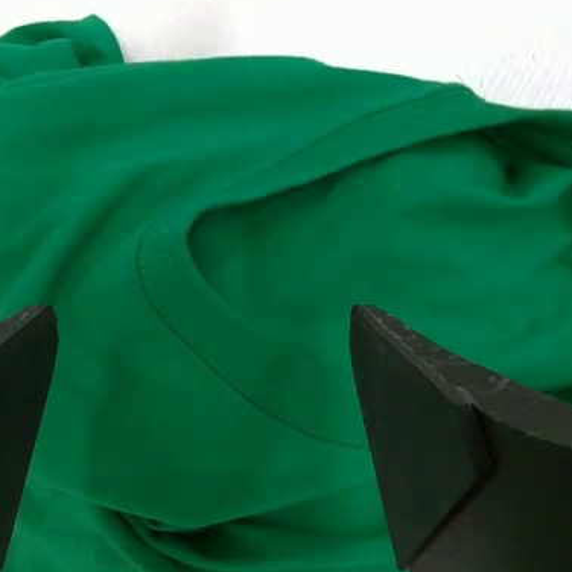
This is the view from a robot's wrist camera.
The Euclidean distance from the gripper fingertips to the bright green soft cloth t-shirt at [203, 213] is 3.7cm.
